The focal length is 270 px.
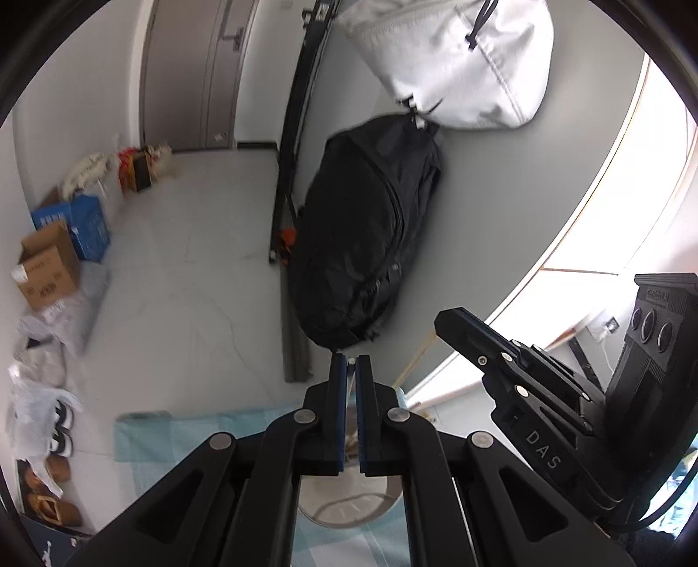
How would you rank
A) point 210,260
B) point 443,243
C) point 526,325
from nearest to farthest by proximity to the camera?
point 443,243, point 526,325, point 210,260

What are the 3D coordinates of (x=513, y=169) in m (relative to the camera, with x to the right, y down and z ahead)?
(0.198, -0.154, 0.250)

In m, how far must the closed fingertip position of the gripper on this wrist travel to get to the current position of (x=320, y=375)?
0.730

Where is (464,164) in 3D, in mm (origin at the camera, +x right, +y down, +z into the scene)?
(164, -188, 320)

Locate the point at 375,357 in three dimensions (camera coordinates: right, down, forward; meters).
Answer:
(0.065, 0.142, 0.626)

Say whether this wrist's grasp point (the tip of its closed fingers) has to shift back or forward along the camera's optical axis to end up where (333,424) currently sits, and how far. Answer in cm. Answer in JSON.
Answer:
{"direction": "back", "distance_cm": 5.4}

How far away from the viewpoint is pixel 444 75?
0.192m

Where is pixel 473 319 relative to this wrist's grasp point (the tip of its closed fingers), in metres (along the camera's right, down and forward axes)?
(0.072, -0.022, 0.011)

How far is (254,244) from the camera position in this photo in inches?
45.58

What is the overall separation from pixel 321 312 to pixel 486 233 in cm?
31.3

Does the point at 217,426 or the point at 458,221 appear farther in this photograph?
the point at 458,221

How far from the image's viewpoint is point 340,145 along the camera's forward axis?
1.225ft

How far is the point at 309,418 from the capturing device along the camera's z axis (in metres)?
0.076

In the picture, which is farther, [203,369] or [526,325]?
[203,369]

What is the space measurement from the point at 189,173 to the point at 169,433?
1.793m

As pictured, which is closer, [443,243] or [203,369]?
[443,243]

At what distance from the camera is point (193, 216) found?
1.193 meters

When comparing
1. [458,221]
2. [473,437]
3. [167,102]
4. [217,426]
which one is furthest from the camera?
[167,102]

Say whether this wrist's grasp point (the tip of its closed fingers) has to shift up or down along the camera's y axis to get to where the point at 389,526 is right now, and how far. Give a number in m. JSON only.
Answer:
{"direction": "down", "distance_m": 0.271}

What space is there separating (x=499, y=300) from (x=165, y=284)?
3.581ft

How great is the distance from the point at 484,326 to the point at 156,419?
1.316ft

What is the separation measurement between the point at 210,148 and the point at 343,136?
2.108 m

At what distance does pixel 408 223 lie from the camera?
0.357m

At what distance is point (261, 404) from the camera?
2.389 ft

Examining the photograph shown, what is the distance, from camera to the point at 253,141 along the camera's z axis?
6.231 ft

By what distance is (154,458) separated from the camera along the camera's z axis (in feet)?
0.779

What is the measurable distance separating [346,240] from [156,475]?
42.4 centimetres
